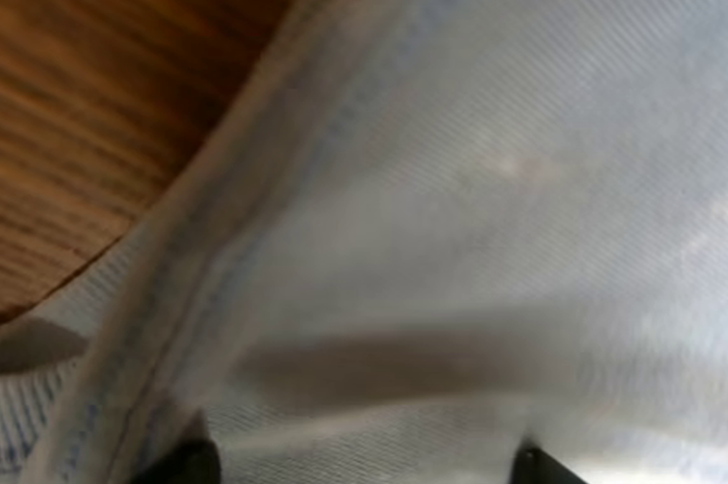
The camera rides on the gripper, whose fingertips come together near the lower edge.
- how to center the jaws on the fabric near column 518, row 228? left or right, up or down, how much
(a) right 2.4 cm, then down 4.3 cm
(b) right 2.4 cm, then up 4.3 cm
(c) left 2.4 cm, then down 4.3 cm
(d) left 2.4 cm, then up 4.3 cm
- b
- How far must the end effector move forward until its tips are level with the fabric? [cm]
- 0.8 cm
